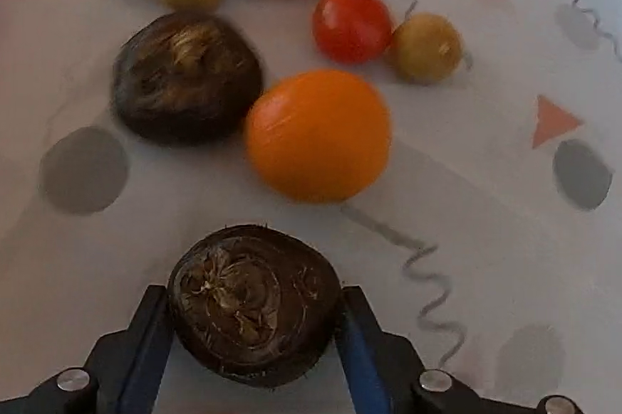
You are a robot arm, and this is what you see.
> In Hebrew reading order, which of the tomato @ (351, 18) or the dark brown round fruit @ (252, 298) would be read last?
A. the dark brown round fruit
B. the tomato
A. the dark brown round fruit
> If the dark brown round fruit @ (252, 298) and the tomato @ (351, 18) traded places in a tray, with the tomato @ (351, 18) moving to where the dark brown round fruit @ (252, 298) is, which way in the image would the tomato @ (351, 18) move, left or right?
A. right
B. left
B. left
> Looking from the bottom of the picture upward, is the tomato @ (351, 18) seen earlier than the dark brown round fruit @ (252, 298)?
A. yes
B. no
B. no
